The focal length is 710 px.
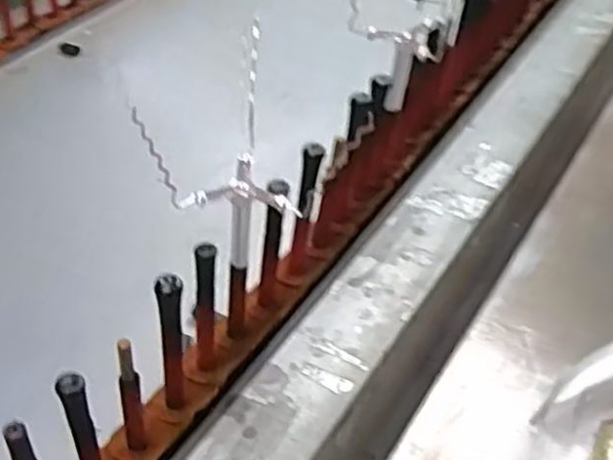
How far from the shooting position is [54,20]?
119.0 cm

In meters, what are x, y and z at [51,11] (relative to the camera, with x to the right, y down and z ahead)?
(-0.424, -0.352, 1.188)

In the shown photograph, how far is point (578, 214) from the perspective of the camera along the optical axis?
1229 millimetres

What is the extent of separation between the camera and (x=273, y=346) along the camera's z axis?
0.693m

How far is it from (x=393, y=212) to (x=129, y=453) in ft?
1.487

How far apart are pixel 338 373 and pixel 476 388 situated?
306mm

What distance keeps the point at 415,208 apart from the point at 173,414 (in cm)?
42.4

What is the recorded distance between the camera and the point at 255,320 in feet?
2.205

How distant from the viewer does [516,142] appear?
103.3 centimetres

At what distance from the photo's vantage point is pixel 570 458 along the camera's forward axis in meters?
0.845

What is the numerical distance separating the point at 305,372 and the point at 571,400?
1.172 feet

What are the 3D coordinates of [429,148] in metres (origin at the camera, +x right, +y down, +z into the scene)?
(0.149, -0.095, 0.992)

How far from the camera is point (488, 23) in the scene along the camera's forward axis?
116.0 cm

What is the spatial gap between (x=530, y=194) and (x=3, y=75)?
33.75 inches

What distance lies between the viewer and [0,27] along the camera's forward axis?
1.113m

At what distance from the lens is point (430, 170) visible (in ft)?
3.152

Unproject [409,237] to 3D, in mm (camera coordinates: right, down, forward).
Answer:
(110, 15, 847)
